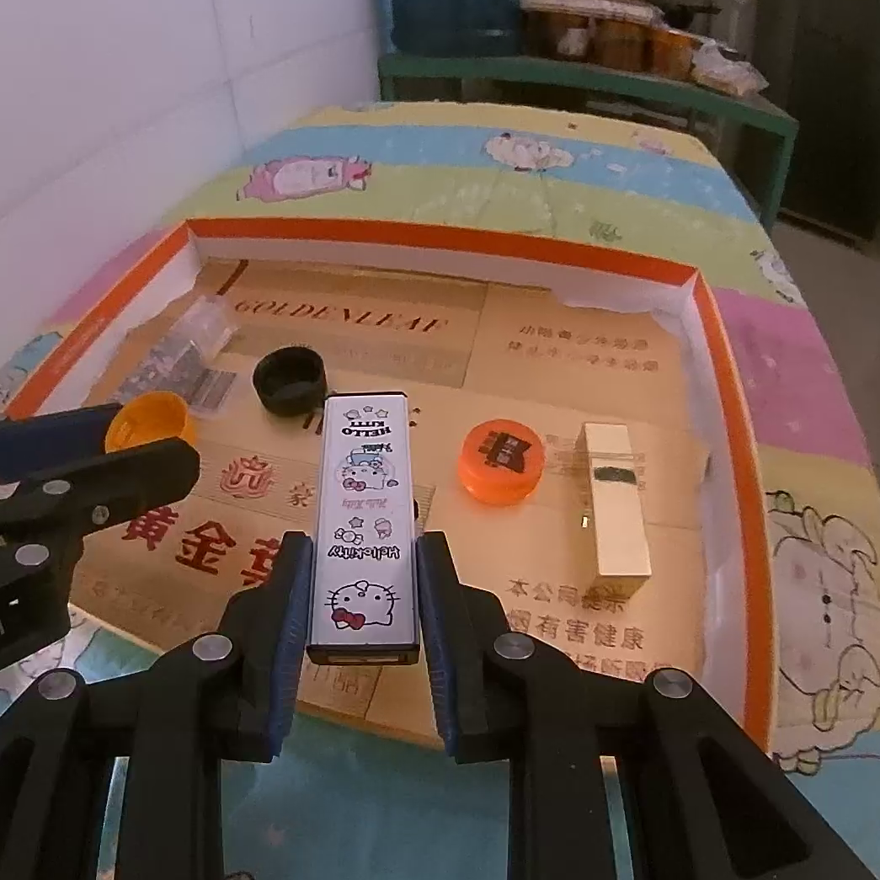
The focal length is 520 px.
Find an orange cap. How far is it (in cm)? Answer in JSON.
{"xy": [501, 461], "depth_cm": 17.4}
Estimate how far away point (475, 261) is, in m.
0.262
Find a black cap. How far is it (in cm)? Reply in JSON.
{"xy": [290, 377], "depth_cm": 22.1}
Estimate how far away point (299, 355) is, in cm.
21.9
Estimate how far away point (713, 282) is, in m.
0.266
